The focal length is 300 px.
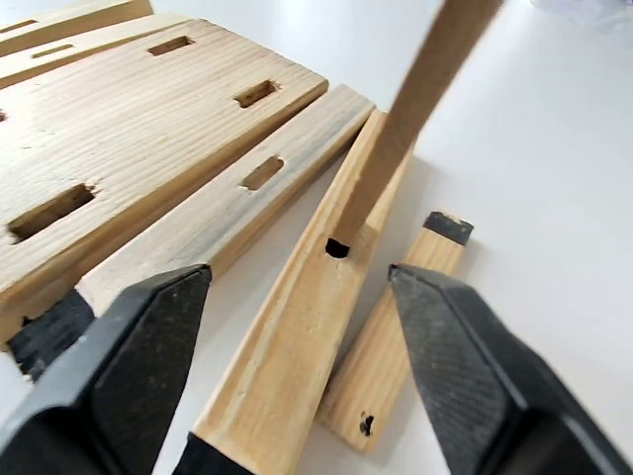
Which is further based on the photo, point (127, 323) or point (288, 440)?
point (288, 440)

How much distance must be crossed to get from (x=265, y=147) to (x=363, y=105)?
3.16 inches

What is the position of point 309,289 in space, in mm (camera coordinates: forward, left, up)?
(127, 1, -15)

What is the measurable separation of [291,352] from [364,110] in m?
0.164

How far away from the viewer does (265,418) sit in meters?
0.101

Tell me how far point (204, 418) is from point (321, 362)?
0.043 metres

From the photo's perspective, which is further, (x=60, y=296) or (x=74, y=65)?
(x=74, y=65)

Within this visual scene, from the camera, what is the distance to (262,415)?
0.101 meters

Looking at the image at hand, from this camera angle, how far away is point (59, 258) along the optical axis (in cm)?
11.7

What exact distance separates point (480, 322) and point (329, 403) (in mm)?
72

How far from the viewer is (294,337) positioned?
0.381ft

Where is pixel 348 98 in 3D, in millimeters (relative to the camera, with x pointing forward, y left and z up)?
(204, -25, 106)

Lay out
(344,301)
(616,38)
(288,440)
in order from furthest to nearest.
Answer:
(616,38) → (344,301) → (288,440)

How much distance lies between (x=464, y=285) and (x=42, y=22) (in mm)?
345

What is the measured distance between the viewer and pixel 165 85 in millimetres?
188

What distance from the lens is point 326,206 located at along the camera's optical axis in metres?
0.152

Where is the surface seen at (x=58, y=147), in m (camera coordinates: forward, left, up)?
(0.149, 0.125, 0.053)

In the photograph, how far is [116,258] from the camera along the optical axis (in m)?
0.122

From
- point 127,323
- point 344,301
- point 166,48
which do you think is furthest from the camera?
point 166,48

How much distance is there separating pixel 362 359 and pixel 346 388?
1.3cm

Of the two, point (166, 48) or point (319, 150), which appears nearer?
point (319, 150)

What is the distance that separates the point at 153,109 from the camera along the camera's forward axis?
0.174 m

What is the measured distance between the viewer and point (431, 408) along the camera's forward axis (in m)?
0.075
